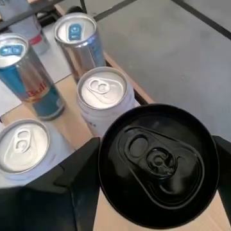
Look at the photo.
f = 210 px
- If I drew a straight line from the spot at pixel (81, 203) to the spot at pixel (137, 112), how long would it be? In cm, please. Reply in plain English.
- The distance from the spot at pixel (81, 203) to the spot at pixel (137, 112) is 4.7 centimeters.
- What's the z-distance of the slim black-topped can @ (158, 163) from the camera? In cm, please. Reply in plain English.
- From the lens, the slim black-topped can @ (158, 163) is about 9.1 centimeters away.
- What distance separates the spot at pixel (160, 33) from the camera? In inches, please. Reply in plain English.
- The estimated depth of the spot at pixel (160, 33) from the camera is 60.8 inches.
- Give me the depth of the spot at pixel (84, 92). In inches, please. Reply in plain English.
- From the viewpoint of this photo, the spot at pixel (84, 92) is 8.7 inches away.
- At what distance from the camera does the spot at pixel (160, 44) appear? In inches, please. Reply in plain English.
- From where the picture was taken, the spot at pixel (160, 44) is about 58.8 inches away.
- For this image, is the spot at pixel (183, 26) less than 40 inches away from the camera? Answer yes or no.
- No
